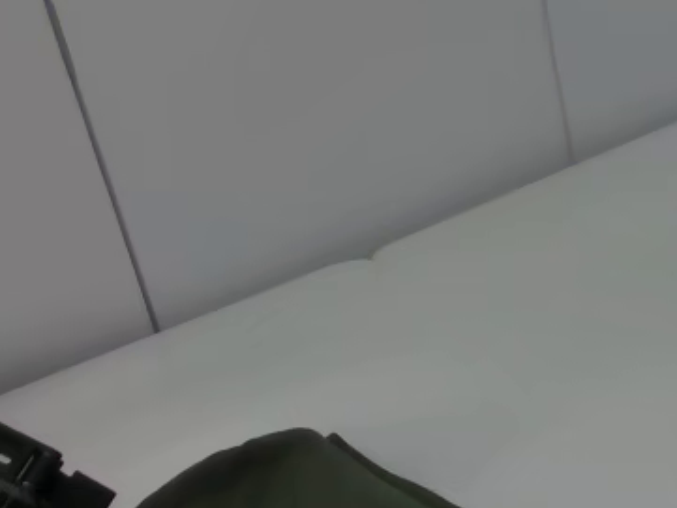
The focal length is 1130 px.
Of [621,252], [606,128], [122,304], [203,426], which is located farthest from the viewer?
[606,128]

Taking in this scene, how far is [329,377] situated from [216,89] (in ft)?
0.888

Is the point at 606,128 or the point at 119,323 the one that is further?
the point at 606,128

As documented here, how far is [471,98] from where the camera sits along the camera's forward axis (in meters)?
0.911

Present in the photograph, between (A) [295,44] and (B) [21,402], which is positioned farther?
(A) [295,44]

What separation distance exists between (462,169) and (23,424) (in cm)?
40.3

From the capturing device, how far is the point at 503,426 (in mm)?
525

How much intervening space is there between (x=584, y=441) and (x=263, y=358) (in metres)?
0.255

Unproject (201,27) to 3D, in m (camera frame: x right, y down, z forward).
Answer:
(-0.094, -0.157, 0.807)

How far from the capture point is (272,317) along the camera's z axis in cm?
76.3

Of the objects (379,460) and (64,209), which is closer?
(379,460)

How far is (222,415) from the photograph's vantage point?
2.058 ft

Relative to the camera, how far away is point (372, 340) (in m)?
0.675

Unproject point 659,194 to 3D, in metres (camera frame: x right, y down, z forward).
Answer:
(0.233, -0.044, 0.813)

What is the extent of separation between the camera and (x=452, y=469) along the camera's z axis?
19.61 inches

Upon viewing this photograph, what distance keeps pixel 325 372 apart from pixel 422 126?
30.8cm

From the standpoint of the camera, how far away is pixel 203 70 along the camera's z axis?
81.2 cm

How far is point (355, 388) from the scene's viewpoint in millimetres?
614

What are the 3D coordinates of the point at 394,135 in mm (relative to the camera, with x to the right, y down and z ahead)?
(44, -92, 886)

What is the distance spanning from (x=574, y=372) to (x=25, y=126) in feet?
1.334

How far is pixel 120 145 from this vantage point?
31.30 inches

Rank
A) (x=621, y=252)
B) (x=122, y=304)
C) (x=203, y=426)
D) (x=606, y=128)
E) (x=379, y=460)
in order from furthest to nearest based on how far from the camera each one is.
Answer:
(x=606, y=128) > (x=122, y=304) > (x=621, y=252) > (x=203, y=426) > (x=379, y=460)

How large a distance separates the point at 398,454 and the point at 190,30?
393 mm
